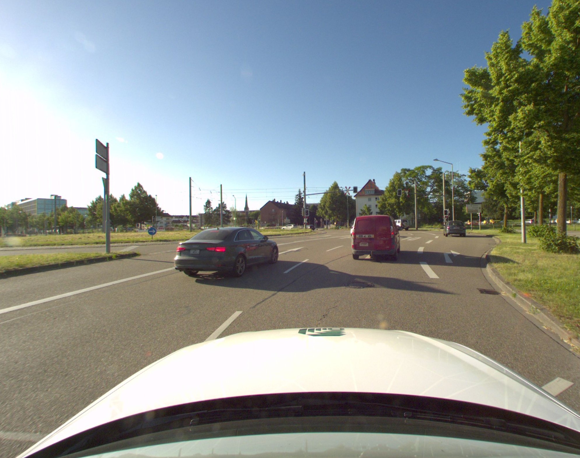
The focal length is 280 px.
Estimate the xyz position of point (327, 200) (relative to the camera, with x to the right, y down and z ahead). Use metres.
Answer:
(9.91, -7.09, 70.39)

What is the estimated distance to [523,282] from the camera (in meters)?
5.72

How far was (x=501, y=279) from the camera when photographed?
6.33 meters

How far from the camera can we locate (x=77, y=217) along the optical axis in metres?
86.0

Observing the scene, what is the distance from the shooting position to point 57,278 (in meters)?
8.58

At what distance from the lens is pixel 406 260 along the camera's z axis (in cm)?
1050

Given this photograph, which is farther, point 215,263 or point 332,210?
point 332,210

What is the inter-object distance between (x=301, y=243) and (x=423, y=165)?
166 feet

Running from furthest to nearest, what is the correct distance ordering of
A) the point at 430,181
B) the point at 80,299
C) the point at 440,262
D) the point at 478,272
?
the point at 430,181 > the point at 440,262 > the point at 478,272 > the point at 80,299

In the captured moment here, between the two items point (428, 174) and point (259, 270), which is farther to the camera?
point (428, 174)

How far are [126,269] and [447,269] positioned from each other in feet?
34.1

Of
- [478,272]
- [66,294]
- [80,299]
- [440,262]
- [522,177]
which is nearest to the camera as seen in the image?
[80,299]

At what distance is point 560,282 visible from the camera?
18.6 ft

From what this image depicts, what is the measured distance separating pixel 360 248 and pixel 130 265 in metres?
8.44

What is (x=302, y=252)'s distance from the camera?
14084 mm

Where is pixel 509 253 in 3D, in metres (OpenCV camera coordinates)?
(8.98, 0.99, 10.64)

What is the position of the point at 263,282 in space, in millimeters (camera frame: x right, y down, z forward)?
(-617, 1338, 7344)

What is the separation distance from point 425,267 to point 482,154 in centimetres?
1548

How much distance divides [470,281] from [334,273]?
3.53 meters

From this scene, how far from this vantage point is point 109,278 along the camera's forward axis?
8.62 m

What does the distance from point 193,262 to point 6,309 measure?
3161 millimetres

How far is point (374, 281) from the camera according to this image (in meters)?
7.04

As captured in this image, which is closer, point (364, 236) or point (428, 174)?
point (364, 236)
